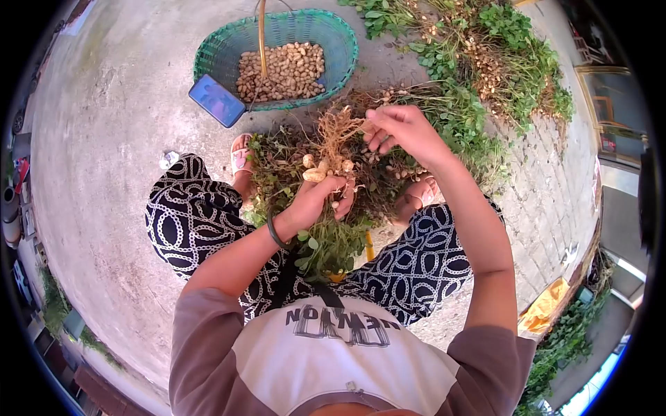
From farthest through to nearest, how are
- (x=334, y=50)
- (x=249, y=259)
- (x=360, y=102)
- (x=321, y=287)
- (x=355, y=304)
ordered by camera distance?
1. (x=360, y=102)
2. (x=334, y=50)
3. (x=321, y=287)
4. (x=355, y=304)
5. (x=249, y=259)

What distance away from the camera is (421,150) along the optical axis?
0.261 metres

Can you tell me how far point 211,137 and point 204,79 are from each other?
304 millimetres

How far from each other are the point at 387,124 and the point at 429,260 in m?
0.302

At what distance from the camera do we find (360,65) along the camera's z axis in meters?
0.651

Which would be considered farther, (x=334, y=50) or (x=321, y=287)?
(x=334, y=50)

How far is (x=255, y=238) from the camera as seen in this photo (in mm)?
305

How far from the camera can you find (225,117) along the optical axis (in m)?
0.472

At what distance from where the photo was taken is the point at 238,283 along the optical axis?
291mm

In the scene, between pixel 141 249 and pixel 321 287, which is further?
pixel 141 249

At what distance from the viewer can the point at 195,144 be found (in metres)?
0.687

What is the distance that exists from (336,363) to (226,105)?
0.582 metres

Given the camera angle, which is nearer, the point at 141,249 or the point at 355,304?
the point at 355,304

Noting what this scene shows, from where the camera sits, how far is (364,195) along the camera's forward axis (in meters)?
0.675

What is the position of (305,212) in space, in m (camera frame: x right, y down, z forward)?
(-0.034, 0.012, 0.291)

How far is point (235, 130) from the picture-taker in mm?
685

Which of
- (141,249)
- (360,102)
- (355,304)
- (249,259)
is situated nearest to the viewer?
(249,259)

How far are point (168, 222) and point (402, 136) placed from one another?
364mm

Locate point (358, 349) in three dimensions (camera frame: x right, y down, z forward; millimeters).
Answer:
(36, 185, 221)

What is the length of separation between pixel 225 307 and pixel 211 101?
485 mm

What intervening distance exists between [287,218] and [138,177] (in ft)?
3.205

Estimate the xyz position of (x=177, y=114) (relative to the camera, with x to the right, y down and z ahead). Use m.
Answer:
(-0.615, -0.359, 0.641)

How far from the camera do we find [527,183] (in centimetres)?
90.7
